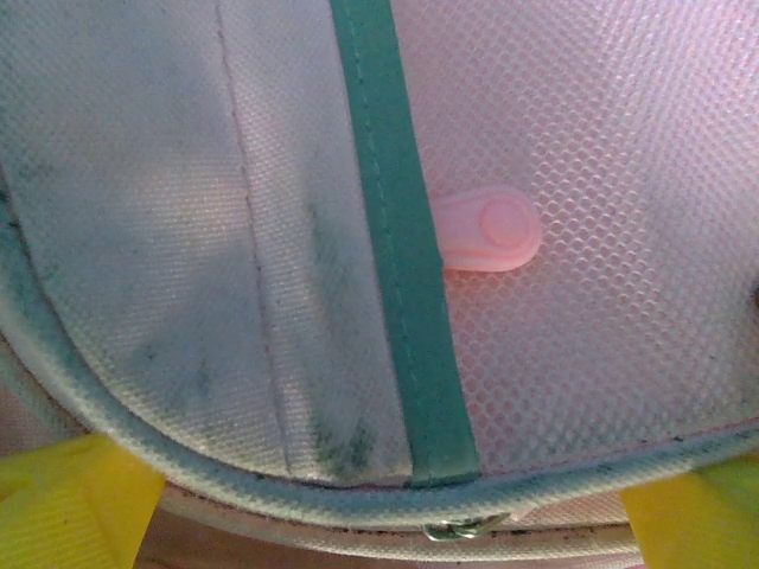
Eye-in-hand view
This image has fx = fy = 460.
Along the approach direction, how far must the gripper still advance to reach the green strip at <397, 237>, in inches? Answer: 0.5 inches
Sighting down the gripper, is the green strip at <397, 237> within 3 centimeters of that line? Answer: no
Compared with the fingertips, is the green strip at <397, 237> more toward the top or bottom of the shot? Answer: top
